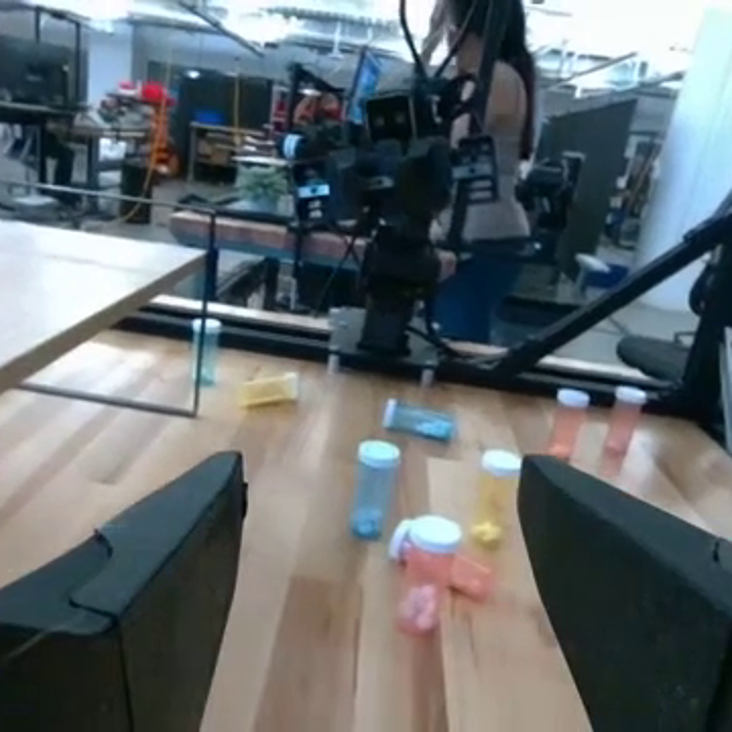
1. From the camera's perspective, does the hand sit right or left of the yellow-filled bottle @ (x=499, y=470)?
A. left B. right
A
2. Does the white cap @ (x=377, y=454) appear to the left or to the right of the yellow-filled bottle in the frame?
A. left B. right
A
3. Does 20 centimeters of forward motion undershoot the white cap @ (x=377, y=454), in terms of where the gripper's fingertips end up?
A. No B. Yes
B
